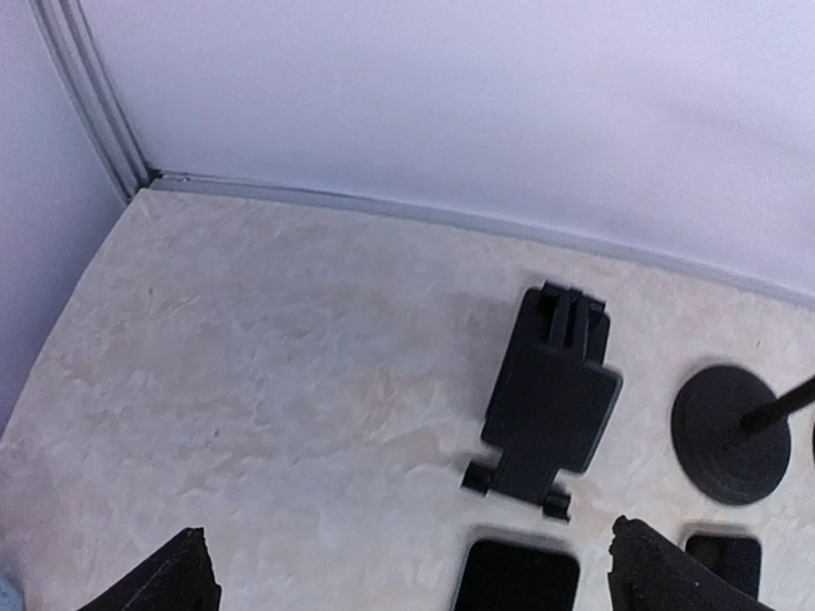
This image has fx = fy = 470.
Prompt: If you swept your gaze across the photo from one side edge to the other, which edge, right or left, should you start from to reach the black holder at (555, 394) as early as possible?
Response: right

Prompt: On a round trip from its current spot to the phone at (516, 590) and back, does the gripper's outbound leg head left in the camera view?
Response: no

